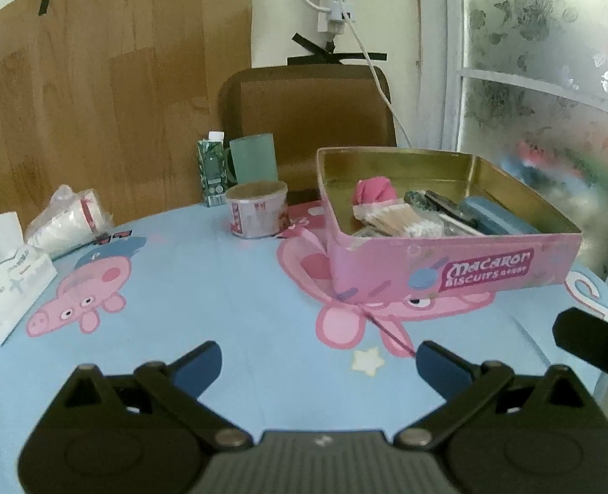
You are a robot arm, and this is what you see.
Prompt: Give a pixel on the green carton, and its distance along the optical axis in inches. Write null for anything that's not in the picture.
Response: x=210, y=172, 19.8 in

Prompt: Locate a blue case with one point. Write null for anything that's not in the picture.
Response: x=497, y=219

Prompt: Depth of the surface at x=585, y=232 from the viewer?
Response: 15.1 in.

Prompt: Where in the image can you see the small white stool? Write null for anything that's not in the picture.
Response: null

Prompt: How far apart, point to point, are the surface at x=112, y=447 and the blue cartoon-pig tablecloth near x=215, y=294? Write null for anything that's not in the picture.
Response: 10.0 in.

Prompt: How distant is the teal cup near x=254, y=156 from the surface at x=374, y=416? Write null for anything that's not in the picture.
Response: 17.6 in.

